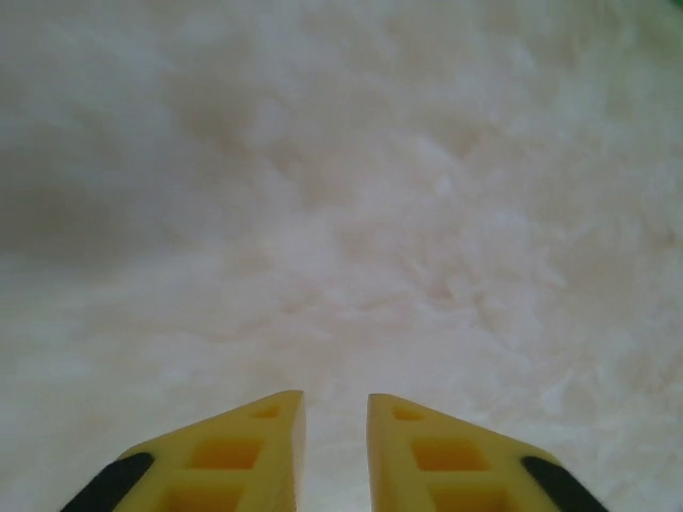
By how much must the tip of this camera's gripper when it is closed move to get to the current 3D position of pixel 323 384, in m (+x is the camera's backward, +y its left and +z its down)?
(-0.104, 0.006, 0.025)

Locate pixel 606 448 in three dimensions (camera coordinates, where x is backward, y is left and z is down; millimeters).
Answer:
(-225, -147, 102)

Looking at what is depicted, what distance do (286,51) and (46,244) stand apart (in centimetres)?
14.6

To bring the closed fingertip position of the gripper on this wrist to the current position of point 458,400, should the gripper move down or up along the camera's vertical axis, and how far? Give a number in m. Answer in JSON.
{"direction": "down", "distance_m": 0.037}

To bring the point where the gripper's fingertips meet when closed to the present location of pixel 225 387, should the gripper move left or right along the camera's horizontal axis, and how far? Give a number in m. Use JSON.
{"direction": "left", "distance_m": 0.050}

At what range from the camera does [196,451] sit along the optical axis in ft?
0.22

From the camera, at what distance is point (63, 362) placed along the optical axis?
0.580ft

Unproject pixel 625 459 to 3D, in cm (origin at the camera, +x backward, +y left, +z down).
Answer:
(-22.6, -15.9, 10.9)

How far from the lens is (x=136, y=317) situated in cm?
18.5

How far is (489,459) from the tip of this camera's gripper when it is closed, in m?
0.04

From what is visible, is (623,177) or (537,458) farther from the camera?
(623,177)

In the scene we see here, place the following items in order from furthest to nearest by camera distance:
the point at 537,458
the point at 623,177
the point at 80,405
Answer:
the point at 623,177 → the point at 80,405 → the point at 537,458

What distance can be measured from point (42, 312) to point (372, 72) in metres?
0.20

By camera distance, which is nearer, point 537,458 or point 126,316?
point 537,458

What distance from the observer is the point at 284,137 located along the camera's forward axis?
0.21 m

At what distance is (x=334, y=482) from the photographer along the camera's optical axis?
19.3 centimetres

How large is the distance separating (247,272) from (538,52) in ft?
0.70

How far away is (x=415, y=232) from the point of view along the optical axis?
0.22 meters

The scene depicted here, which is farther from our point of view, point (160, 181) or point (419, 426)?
point (160, 181)

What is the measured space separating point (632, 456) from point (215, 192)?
0.26 meters

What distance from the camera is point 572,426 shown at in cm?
22.2

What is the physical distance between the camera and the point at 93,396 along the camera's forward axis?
0.18 metres

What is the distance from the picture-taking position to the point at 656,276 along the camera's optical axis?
0.804 ft

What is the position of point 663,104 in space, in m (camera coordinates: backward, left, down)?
(-0.262, -0.207, -0.098)

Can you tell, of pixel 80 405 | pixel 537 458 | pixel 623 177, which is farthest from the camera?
pixel 623 177

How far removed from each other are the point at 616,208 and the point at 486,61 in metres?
0.12
